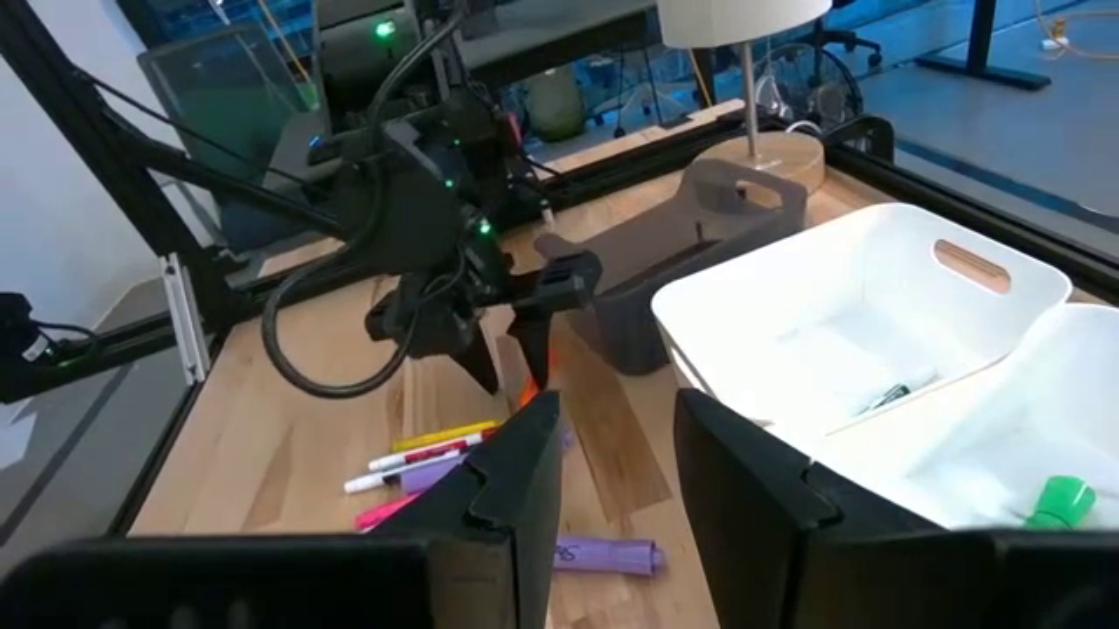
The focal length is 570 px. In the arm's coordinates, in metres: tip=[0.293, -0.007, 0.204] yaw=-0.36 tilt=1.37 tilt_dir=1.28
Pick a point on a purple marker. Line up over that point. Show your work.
Purple marker: at (584, 552)
Going straight down, the gripper lands: below the picture
Gap right in the picture ~ -0.063 m
Gap up in the picture ~ 0.112 m
Picture right, in the arm's axes = (cos(yaw), sin(yaw)) = (cos(-0.36), sin(-0.36)) = (0.936, -0.352)
Picture up, in the arm's axes = (-sin(yaw), cos(yaw)) = (0.352, 0.936)
Move = gap right * picture right + gap up * picture up = -0.063 * (0.936, -0.352) + 0.112 * (0.352, 0.936) = (-0.020, 0.127) m
Goal = tip + move = (0.293, -0.007) + (-0.020, 0.127) = (0.273, 0.120) m
Length of the move = sqrt((-0.020)**2 + 0.127**2) = 0.129 m
Lined up to begin with (within 0.02 m)? 0.129 >= 0.02, so no
